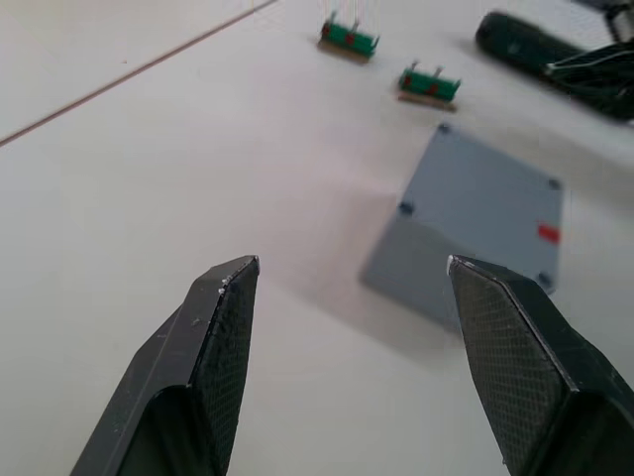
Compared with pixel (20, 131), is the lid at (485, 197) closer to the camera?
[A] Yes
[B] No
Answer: [A]
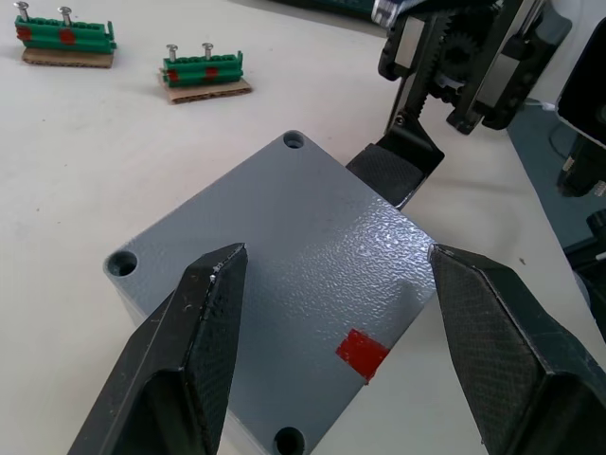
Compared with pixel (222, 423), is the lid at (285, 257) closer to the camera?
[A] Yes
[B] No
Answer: [B]
